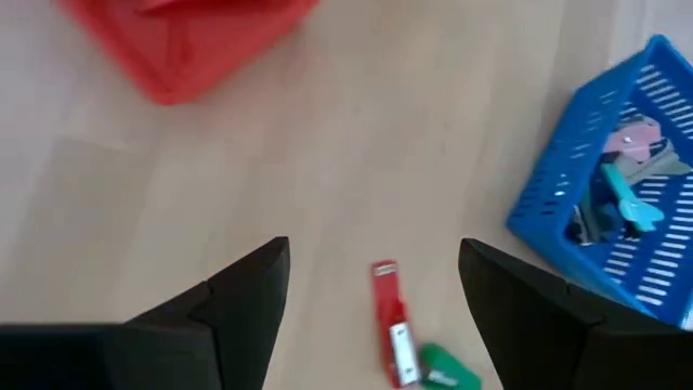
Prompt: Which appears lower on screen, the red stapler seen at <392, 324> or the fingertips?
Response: the red stapler seen at <392, 324>

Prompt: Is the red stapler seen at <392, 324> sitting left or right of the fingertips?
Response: right

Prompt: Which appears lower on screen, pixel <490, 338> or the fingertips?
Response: pixel <490, 338>

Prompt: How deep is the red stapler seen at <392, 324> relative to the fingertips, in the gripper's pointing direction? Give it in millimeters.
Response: about 79 mm

